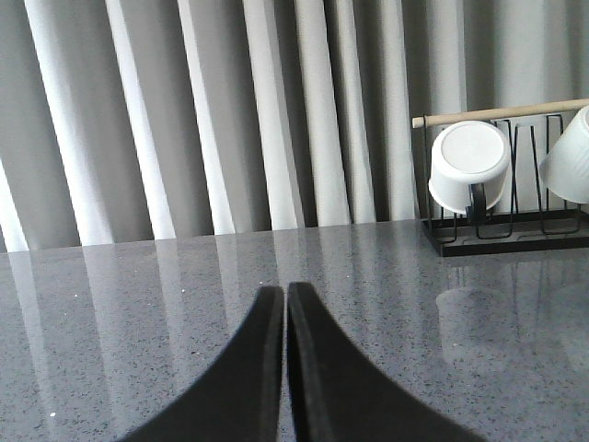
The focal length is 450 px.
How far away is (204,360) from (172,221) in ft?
1.52

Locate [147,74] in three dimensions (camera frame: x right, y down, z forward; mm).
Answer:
(-254, -218, 782)

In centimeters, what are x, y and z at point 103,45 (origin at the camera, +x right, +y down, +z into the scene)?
(-34.1, -27.6, 81.1)

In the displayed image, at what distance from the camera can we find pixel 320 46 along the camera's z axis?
0.73m

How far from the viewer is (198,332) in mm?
461

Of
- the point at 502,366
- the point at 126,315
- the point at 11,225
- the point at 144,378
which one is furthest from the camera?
the point at 11,225

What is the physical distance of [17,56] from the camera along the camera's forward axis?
815 mm

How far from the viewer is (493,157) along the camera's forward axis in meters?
0.53

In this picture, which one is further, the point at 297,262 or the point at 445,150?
the point at 297,262

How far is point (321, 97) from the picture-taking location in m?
0.76

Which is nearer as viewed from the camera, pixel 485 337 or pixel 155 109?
pixel 485 337

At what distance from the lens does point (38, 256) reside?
819 millimetres

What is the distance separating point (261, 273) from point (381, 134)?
0.33 meters

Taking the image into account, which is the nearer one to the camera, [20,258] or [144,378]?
[144,378]

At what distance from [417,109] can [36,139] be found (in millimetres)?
694

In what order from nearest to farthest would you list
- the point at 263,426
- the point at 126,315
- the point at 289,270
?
the point at 263,426
the point at 126,315
the point at 289,270

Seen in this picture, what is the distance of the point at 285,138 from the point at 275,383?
0.72 metres

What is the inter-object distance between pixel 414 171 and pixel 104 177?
564 millimetres

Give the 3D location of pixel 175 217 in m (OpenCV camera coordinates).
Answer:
(-0.221, 0.032, 0.836)

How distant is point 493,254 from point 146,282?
0.47m

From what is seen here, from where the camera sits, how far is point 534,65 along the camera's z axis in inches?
27.57

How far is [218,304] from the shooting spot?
1.721 ft

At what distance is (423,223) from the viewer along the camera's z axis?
28.16 inches
